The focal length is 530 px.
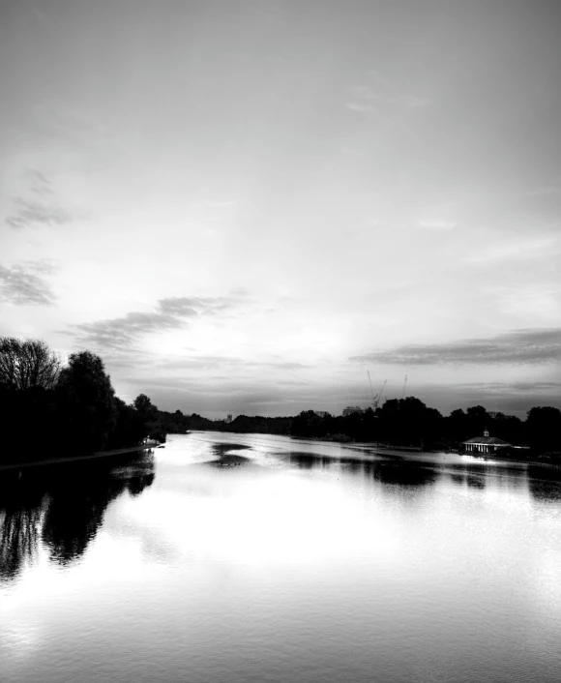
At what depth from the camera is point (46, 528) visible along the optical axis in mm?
32375

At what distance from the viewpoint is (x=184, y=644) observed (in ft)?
55.0

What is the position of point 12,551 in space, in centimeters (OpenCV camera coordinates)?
(-1335, 1046, 2645)

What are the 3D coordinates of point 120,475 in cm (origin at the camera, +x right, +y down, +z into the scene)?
(-2007, 1679, 6669)

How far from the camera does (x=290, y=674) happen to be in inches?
589

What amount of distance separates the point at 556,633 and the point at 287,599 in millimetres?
9851

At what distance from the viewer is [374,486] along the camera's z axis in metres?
65.9

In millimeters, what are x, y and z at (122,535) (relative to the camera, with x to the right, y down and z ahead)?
(-9532, 11689, 32062)

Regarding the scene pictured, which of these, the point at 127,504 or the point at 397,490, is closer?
the point at 127,504

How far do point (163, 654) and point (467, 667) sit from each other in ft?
29.8

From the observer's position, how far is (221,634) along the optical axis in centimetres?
1767

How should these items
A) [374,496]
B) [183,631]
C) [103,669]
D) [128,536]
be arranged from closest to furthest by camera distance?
[103,669] → [183,631] → [128,536] → [374,496]

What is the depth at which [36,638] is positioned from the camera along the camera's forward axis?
16.8 metres

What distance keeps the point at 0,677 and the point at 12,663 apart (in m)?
0.97

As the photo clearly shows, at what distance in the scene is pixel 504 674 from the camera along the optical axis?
15375mm

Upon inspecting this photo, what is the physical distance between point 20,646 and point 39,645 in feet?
1.68

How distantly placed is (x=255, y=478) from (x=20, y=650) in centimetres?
5679

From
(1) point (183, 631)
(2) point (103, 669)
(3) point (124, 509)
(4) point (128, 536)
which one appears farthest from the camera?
(3) point (124, 509)

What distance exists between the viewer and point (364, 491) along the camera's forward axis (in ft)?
195

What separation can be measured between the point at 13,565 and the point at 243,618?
1198 centimetres

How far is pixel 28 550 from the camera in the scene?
26.8 meters

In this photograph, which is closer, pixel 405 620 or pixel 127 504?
pixel 405 620

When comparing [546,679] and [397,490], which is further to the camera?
[397,490]
